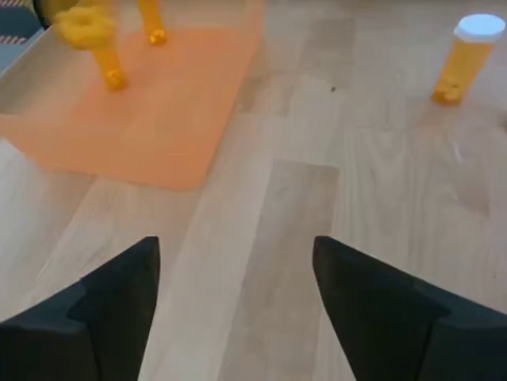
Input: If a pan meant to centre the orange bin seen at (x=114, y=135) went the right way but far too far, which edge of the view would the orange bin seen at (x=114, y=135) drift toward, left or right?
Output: right
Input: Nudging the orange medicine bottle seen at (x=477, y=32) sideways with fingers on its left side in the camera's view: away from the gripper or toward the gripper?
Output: away from the gripper
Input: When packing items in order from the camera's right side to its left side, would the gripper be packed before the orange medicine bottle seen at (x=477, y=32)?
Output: no
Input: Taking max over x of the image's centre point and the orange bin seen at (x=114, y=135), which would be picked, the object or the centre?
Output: the centre
